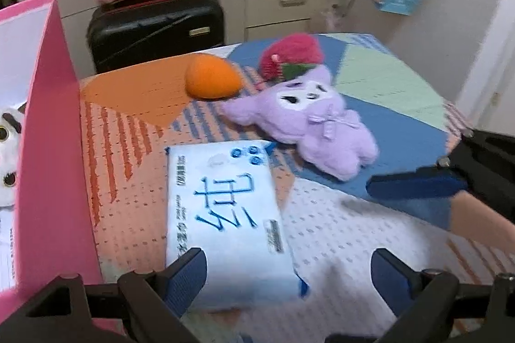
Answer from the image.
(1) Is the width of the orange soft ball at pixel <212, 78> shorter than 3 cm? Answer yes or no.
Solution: No
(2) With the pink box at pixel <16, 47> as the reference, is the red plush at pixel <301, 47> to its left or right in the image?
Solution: Right
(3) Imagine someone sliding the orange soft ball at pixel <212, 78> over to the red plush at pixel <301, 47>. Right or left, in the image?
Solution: Right
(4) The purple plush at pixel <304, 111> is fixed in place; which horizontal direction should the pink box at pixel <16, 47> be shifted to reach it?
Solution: Right
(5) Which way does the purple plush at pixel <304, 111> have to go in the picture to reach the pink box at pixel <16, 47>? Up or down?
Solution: Up
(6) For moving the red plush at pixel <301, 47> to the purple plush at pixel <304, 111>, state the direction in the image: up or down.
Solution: Down
